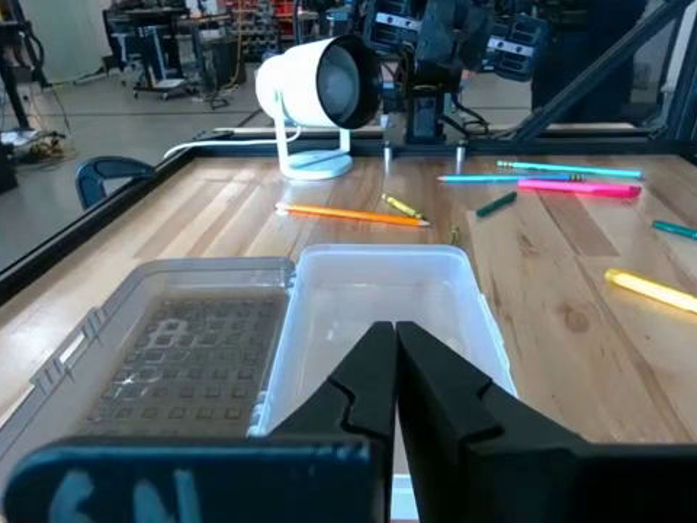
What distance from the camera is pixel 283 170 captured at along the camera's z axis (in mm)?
665

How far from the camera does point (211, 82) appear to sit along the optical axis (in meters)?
5.01

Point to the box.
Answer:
[384,311]

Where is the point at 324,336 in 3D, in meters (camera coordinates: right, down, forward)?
(-0.017, 0.054, 0.343)

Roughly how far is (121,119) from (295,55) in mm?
5096

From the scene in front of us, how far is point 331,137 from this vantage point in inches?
29.50

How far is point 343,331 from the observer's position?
34.7 centimetres

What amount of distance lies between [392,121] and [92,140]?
4500 mm

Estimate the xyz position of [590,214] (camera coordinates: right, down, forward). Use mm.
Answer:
(267, -52, 512)

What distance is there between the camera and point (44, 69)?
475.4 cm

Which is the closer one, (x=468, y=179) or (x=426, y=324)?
(x=426, y=324)

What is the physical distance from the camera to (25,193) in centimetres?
331.5

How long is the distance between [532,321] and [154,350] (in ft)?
0.92

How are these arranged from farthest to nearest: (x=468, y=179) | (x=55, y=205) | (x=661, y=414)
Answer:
(x=55, y=205)
(x=468, y=179)
(x=661, y=414)

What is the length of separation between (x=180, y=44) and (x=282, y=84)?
526.5 centimetres

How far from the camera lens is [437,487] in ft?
0.24

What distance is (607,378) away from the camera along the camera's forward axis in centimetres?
29.6

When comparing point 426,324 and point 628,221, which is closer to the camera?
point 426,324
